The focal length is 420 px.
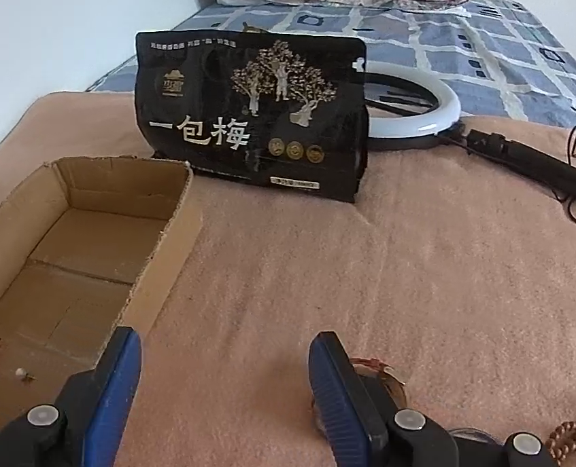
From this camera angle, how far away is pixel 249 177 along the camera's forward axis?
0.408 meters

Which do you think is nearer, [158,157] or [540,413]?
[540,413]

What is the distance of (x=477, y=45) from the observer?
0.768 meters

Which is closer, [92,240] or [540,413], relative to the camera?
[540,413]

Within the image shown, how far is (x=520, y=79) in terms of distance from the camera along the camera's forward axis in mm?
643

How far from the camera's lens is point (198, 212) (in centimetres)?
35.6

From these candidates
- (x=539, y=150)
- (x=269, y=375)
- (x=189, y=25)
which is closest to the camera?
(x=269, y=375)

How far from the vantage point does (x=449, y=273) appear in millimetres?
329

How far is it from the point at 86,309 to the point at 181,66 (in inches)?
9.77

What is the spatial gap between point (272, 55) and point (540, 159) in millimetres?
311

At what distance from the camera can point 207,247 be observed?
1.175ft

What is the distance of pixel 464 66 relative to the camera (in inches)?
27.04

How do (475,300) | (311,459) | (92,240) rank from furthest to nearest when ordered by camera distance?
1. (92,240)
2. (475,300)
3. (311,459)

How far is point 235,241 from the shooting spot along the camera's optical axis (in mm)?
364

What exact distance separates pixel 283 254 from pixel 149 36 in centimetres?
25.4

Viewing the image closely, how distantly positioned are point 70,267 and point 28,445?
312 mm

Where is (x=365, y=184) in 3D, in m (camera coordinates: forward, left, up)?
(0.415, -0.078, 0.048)

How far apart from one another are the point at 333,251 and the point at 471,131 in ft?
0.796

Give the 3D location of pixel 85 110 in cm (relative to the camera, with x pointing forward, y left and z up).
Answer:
(55.7, 29.9, 18.7)

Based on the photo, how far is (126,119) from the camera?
0.536 m

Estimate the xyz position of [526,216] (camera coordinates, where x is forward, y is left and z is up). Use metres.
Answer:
(0.374, -0.243, 0.016)

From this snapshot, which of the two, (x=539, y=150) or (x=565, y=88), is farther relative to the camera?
(x=565, y=88)

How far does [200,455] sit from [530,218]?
363 millimetres
